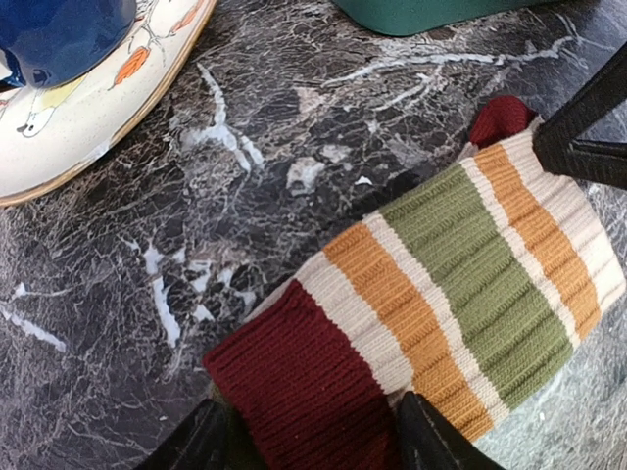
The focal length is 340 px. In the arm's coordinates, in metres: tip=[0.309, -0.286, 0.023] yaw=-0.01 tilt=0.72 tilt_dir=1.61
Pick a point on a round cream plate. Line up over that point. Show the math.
Round cream plate: pixel (57, 129)
Going straight down, the gripper lands at: (313, 408)
Gap right in the image ≈ -0.123 m
Gap up in the image ≈ 0.113 m
Image right, in the arm's axes = (cos(yaw), sin(yaw)) = (cos(-0.01), sin(-0.01)) = (1.000, -0.010)
Image up, in the arm's axes = (-sin(yaw), cos(yaw)) = (0.010, 1.000)
Move = gap right × image right + gap up × image up = -0.123 × (1.000, -0.010) + 0.113 × (0.010, 1.000) = (-0.122, 0.114) m
Target = tip + move = (0.309, -0.286) + (-0.122, 0.114) = (0.187, -0.172) m
Length of the move = √((-0.122)² + 0.114²) = 0.167 m
Already lined up (within 0.02 m)? 0.167 ≥ 0.02, so no
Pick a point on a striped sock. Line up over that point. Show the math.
Striped sock: pixel (456, 298)
Going straight down, the gripper lands at: (313, 408)
Gap right in the image ≈ 0.047 m
Gap up in the image ≈ 0.033 m
Image right, in the arm's axes = (cos(yaw), sin(yaw)) = (cos(-0.01), sin(-0.01)) = (1.000, -0.010)
Image up, in the arm's axes = (-sin(yaw), cos(yaw)) = (0.010, 1.000)
Move = gap right × image right + gap up × image up = 0.047 × (1.000, -0.010) + 0.033 × (0.010, 1.000) = (0.047, 0.033) m
Target = tip + move = (0.309, -0.286) + (0.047, 0.033) = (0.356, -0.253) m
Length of the move = √(0.047² + 0.033²) = 0.057 m
Already lined up (within 0.02 m)? 0.057 ≥ 0.02, so no
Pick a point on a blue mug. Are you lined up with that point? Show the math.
Blue mug: pixel (53, 39)
Going straight down, the gripper lands at: (313, 408)
Gap right in the image ≈ -0.115 m
Gap up in the image ≈ 0.143 m
Image right, in the arm's axes = (cos(yaw), sin(yaw)) = (cos(-0.01), sin(-0.01)) = (1.000, -0.010)
Image up, in the arm's axes = (-sin(yaw), cos(yaw)) = (0.010, 1.000)
Move = gap right × image right + gap up × image up = -0.115 × (1.000, -0.010) + 0.143 × (0.010, 1.000) = (-0.114, 0.144) m
Target = tip + move = (0.309, -0.286) + (-0.114, 0.144) = (0.195, -0.142) m
Length of the move = √((-0.114)² + 0.144²) = 0.184 m
Lined up (within 0.02 m)? 0.184 ≥ 0.02, so no
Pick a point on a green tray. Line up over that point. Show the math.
Green tray: pixel (386, 17)
Going straight down, the gripper lands at: (313, 408)
Gap right in the image ≈ 0.036 m
Gap up in the image ≈ 0.155 m
Image right, in the arm's axes = (cos(yaw), sin(yaw)) = (cos(-0.01), sin(-0.01)) = (1.000, -0.010)
Image up, in the arm's axes = (-sin(yaw), cos(yaw)) = (0.010, 1.000)
Move = gap right × image right + gap up × image up = 0.036 × (1.000, -0.010) + 0.155 × (0.010, 1.000) = (0.038, 0.155) m
Target = tip + move = (0.309, -0.286) + (0.038, 0.155) = (0.347, -0.131) m
Length of the move = √(0.038² + 0.155²) = 0.160 m
Already lined up (within 0.02 m)? 0.160 ≥ 0.02, so no
